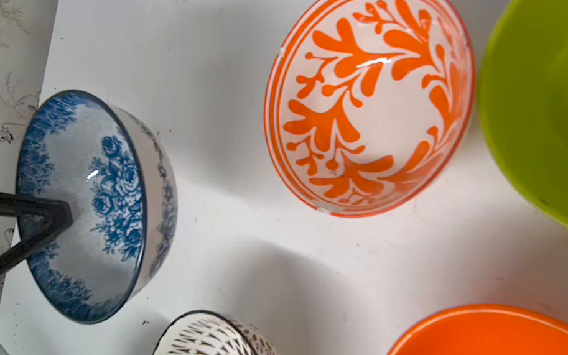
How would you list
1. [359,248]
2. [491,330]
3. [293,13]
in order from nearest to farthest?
[491,330]
[359,248]
[293,13]

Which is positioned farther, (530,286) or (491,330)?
(530,286)

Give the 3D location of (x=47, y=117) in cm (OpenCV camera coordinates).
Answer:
(-14.0, -3.3, 24.1)

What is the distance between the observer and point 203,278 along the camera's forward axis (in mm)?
333

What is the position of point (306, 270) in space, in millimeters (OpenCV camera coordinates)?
(14, 56, 279)

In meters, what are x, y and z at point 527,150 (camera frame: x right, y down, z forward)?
(0.103, -0.011, 0.183)

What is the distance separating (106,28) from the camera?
475 millimetres

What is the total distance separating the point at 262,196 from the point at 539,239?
170 millimetres

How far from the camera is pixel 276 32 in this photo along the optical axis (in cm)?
31.6

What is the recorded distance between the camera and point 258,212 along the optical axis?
30.6cm

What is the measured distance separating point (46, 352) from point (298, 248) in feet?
1.219

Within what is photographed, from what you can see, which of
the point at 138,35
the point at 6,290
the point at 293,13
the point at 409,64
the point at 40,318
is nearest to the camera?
the point at 409,64

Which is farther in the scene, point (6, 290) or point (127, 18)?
point (6, 290)

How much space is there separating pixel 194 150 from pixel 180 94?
2.23 inches

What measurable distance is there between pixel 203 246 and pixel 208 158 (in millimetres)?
66

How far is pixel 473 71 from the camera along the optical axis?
0.169 m

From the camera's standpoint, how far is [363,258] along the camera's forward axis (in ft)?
0.841

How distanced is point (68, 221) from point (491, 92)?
0.806 ft

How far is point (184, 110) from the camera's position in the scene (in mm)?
370

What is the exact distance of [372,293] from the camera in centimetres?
25.1

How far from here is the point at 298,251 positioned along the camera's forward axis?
0.930 feet

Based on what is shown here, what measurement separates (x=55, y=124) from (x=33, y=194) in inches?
1.84

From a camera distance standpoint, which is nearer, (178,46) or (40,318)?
(178,46)
